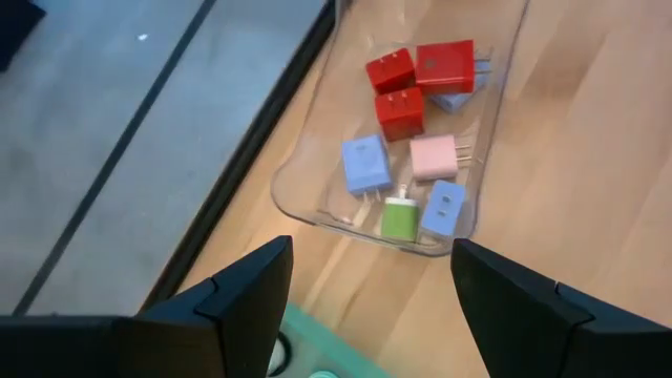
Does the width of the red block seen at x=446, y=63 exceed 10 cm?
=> No
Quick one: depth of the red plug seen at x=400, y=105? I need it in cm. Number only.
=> 33
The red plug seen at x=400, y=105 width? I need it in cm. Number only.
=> 4
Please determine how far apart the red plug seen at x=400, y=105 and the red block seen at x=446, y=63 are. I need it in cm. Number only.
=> 6
